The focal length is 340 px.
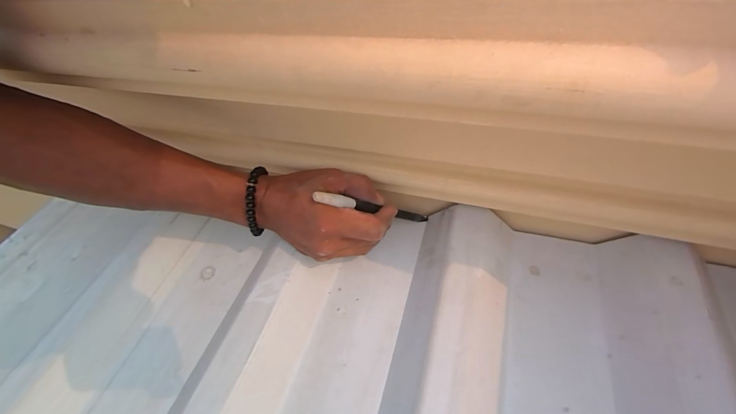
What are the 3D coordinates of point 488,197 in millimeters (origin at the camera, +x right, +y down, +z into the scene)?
(106, -9, 296)

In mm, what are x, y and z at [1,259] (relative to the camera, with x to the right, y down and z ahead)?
(-407, 59, 372)

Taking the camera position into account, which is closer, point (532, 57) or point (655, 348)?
point (532, 57)

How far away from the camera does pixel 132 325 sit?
0.322 m

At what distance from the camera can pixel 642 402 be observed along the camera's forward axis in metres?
0.237

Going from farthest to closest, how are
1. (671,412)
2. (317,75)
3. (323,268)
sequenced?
1. (323,268)
2. (671,412)
3. (317,75)

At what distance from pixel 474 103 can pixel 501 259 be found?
204 millimetres

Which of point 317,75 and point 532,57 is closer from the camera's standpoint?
point 532,57

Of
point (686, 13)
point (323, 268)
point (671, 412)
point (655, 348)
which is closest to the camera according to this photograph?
point (686, 13)

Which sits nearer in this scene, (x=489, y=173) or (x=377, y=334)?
(x=489, y=173)

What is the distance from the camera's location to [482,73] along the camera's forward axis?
153 millimetres

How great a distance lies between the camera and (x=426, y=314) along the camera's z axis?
0.936ft

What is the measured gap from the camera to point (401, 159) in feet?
0.969

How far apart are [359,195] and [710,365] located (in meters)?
0.280

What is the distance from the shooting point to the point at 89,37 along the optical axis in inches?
8.88

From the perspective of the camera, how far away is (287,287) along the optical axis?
1.013 feet

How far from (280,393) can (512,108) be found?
0.886 ft

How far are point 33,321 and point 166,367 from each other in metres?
0.172

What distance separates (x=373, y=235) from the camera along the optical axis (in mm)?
284

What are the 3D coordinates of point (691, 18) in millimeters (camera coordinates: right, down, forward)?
(122, -71, 126)

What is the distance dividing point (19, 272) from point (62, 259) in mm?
37

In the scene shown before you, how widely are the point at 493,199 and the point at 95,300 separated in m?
0.387

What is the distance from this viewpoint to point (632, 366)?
0.254 meters
